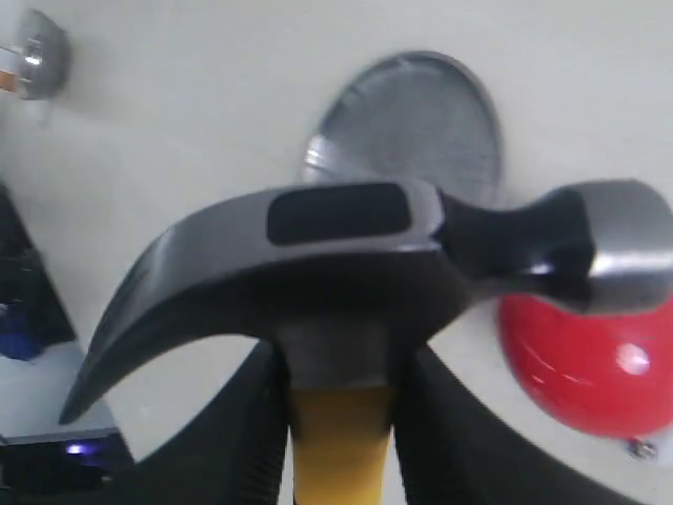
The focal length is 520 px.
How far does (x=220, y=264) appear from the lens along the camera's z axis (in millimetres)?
75

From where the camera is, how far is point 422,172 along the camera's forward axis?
394 millimetres

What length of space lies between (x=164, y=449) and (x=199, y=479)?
0.011 metres

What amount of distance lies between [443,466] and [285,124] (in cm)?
50.3

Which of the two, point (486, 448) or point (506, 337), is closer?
point (486, 448)

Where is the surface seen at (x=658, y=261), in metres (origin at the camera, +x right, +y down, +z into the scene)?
(0.045, 0.004, 0.072)

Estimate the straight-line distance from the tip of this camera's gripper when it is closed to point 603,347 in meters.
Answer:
0.146

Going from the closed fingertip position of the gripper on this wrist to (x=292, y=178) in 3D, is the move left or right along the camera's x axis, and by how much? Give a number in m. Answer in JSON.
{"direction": "left", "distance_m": 0.044}

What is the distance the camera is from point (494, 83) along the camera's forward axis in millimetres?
367

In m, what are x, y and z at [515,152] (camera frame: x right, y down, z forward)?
(0.119, -0.052, 0.343)

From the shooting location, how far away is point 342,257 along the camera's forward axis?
72mm

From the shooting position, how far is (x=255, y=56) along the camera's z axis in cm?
62.7

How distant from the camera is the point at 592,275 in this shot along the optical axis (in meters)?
0.073

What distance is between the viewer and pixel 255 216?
0.255 ft

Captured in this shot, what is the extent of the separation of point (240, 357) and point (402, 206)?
1.622 ft

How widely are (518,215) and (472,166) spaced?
0.286 metres

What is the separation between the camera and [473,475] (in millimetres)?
67

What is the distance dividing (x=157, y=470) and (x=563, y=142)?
313 millimetres

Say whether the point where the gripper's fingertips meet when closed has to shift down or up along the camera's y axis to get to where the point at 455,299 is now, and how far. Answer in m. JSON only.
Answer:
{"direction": "up", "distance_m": 0.023}

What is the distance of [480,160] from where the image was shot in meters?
0.350

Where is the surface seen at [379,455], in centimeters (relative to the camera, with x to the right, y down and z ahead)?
(0.9, 4.8, 11.1)

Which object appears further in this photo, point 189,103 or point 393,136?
point 189,103

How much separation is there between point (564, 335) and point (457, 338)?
0.410ft

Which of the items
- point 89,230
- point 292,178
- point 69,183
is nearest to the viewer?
point 292,178

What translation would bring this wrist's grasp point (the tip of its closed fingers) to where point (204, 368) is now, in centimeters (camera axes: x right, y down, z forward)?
(-14.8, 12.1, 46.2)

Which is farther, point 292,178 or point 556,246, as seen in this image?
point 292,178

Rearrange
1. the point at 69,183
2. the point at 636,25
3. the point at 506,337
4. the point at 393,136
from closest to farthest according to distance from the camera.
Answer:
the point at 506,337
the point at 636,25
the point at 393,136
the point at 69,183
